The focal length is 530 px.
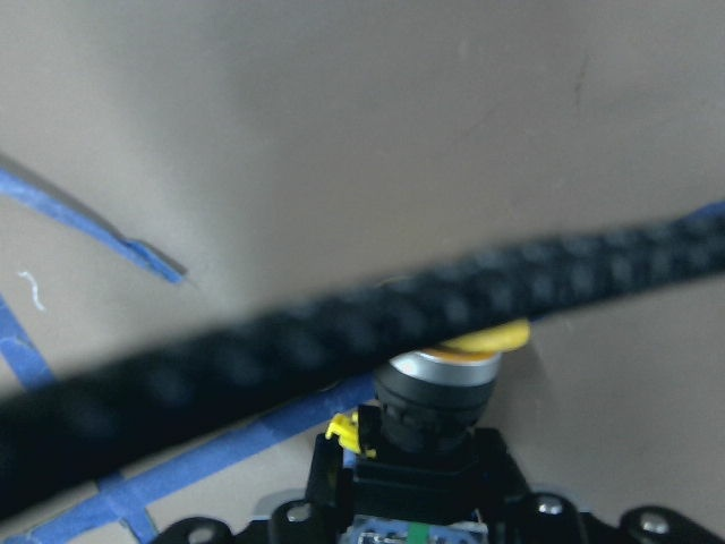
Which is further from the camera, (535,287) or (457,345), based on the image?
(535,287)

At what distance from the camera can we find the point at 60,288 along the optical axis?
0.487 ft

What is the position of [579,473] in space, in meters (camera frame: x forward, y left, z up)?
(0.164, -0.067, -0.062)

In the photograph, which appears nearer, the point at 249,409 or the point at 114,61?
the point at 114,61

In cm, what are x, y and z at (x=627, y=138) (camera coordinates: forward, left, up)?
(14.2, -7.1, 3.7)

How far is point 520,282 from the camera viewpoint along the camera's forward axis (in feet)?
0.486

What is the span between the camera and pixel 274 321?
0.151 meters

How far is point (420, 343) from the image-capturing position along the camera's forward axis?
0.132 m

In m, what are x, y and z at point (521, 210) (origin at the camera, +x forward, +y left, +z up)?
(0.145, -0.043, 0.018)

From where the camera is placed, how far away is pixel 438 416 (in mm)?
124

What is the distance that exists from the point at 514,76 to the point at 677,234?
0.065 metres

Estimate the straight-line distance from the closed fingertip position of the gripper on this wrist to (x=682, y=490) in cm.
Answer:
8.9

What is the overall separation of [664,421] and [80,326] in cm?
17.6

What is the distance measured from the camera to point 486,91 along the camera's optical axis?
0.454 feet

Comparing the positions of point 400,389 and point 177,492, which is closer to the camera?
point 400,389

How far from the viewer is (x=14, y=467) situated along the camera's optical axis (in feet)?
0.427

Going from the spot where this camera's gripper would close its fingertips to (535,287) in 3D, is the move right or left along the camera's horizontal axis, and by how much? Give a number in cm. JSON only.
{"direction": "right", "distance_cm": 3.6}

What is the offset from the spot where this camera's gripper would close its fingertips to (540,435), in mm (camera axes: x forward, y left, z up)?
(0, -41, 8)

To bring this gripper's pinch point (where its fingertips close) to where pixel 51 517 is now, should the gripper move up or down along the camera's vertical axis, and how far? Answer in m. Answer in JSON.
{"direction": "down", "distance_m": 0.019}

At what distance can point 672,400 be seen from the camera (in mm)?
159

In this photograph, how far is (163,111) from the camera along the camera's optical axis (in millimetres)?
138

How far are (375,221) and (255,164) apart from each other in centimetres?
3.6

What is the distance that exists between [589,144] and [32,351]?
168mm

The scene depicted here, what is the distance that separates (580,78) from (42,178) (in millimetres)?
146

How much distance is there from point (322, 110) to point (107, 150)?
59 millimetres
